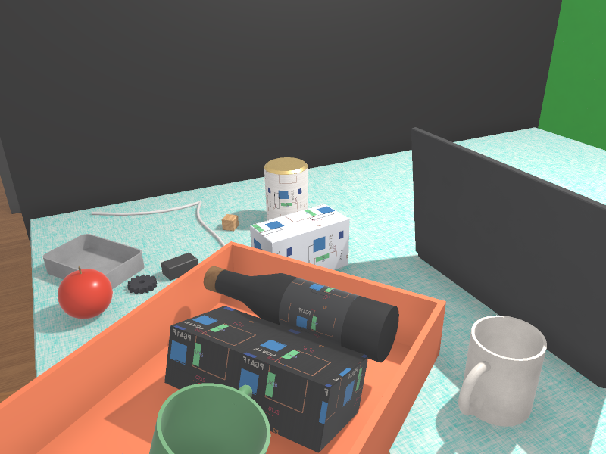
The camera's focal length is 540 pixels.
depth at the bottle at (313, 309) = 561 mm.
distance from camera to the box at (306, 237) = 754 mm.
depth at point (373, 307) = 545 mm.
point (169, 89) distance to camera = 996 mm.
